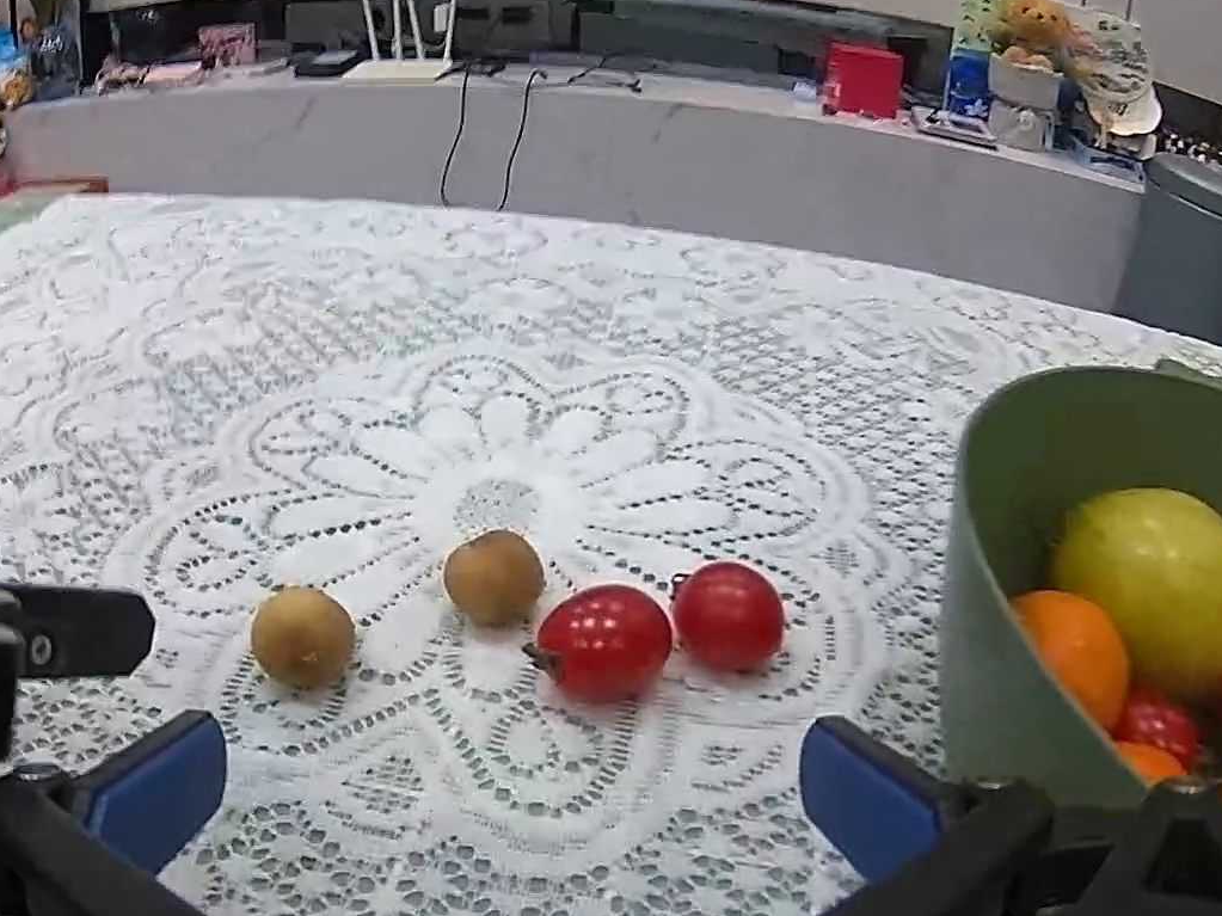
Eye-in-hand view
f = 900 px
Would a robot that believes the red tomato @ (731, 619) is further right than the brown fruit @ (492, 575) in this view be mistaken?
no

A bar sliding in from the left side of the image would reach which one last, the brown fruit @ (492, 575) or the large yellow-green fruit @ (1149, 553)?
the large yellow-green fruit

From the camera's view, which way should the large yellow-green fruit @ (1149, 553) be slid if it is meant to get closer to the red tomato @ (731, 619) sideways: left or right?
left

